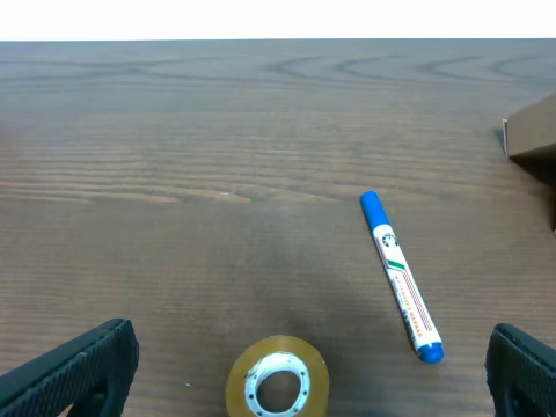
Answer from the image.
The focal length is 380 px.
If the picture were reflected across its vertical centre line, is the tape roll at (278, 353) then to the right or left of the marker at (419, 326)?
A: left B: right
B
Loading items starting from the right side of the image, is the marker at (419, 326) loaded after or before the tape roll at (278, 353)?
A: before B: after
A
